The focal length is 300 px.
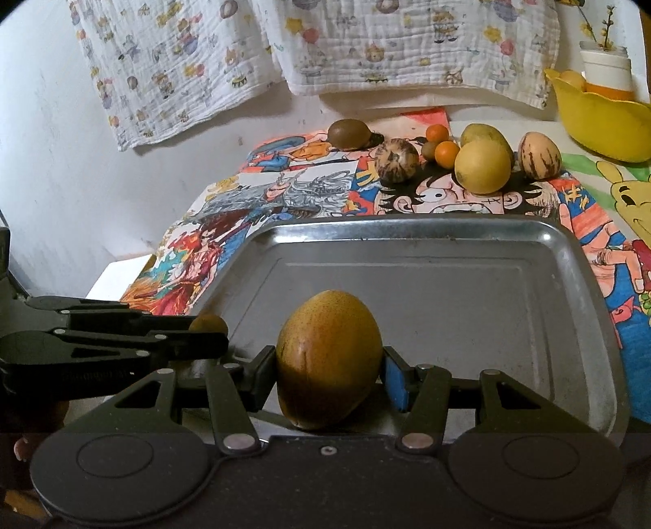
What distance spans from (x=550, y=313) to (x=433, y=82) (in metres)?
0.401

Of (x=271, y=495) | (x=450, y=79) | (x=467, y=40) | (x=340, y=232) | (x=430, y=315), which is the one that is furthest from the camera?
(x=450, y=79)

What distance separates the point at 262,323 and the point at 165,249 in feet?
0.729

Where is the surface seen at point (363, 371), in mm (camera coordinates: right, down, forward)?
(14, 38, 123)

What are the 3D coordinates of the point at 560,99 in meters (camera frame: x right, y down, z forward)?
(0.329, -0.258, 0.281)

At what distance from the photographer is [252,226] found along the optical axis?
0.332 meters

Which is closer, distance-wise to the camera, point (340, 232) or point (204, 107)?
point (340, 232)

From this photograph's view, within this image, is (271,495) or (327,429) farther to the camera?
(327,429)

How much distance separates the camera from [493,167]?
24.5 centimetres

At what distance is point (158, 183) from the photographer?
2.329 ft

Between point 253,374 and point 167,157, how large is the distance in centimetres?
73.9

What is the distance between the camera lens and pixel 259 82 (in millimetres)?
444

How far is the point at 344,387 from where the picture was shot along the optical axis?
0.118m

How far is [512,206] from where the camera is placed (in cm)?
25.1

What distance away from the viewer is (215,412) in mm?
66

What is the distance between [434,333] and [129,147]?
820mm

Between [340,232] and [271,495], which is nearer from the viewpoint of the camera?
[271,495]

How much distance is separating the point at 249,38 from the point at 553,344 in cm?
58.3

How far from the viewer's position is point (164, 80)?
47.2 centimetres

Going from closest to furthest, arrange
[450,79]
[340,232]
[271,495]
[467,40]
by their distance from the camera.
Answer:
[271,495]
[340,232]
[467,40]
[450,79]

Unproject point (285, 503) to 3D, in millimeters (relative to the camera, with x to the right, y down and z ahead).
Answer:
(-7, 36, 39)

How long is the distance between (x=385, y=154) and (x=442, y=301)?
18.8 cm

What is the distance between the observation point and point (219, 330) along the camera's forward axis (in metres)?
0.196
